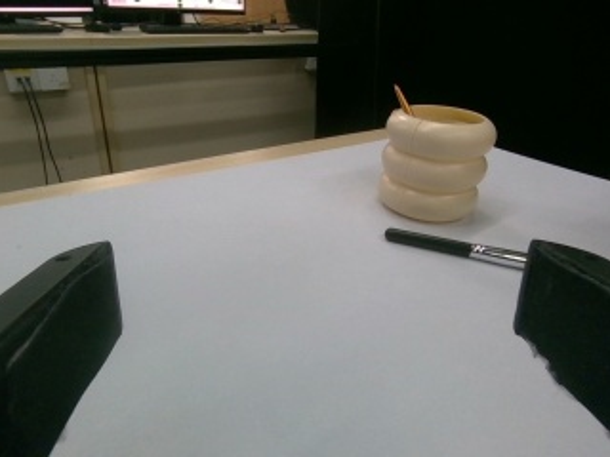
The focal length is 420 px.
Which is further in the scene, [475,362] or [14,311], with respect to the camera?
[475,362]

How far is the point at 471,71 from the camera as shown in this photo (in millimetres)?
1231

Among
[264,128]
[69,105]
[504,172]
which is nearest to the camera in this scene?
[504,172]

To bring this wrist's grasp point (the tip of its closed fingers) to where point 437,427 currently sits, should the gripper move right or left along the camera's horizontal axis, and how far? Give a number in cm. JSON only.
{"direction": "right", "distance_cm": 6.7}

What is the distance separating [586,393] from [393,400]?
0.163 meters

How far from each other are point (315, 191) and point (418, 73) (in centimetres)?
111.2

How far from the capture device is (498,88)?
116.6 cm

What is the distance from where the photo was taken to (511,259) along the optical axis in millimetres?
362

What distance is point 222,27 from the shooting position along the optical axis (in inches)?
66.80

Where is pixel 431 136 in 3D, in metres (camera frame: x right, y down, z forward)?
(0.114, -0.084, 0.383)

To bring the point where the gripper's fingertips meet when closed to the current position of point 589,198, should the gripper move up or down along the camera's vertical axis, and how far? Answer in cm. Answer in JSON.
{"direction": "up", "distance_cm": 4.2}

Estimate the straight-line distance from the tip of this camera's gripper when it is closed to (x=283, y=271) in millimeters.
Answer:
219

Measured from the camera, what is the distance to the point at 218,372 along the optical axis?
0.235m

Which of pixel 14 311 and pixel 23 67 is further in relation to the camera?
pixel 23 67

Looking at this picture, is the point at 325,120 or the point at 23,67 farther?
the point at 325,120

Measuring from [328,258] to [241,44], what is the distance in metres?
1.078

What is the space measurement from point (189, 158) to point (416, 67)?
3.037ft

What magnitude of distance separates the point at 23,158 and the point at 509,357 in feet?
4.902

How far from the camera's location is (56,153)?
1.347 meters

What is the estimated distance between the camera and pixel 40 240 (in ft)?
1.119

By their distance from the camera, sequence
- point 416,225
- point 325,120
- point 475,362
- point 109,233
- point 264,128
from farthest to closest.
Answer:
1. point 264,128
2. point 325,120
3. point 416,225
4. point 109,233
5. point 475,362

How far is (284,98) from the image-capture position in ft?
6.090

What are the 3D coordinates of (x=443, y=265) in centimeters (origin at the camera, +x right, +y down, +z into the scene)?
(11.5, 3.1, 35.6)

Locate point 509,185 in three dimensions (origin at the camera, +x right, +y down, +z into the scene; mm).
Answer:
(254, -53, 533)

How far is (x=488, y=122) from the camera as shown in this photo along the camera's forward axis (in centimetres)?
40.2

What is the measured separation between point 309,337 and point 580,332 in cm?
20.0

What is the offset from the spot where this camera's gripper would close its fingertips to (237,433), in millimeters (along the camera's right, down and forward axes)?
(-35, 94, 89)
